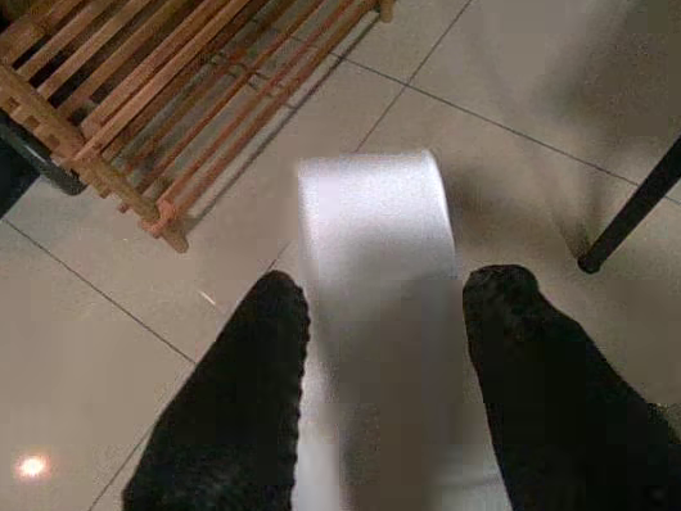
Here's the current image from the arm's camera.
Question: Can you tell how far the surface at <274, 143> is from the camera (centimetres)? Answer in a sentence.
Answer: The range from the camera to the surface at <274, 143> is 82.7 centimetres.

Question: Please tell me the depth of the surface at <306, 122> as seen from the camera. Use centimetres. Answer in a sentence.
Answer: In camera coordinates, the surface at <306, 122> has a depth of 83.3 centimetres.

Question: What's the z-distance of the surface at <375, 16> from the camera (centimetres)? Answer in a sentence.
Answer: The distance between the lens and the surface at <375, 16> is 89.4 centimetres.

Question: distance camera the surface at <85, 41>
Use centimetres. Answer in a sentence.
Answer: The surface at <85, 41> has a depth from the camera of 61.2 centimetres.

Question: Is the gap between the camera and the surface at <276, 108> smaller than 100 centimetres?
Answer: Yes

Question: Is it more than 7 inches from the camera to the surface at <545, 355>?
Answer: No

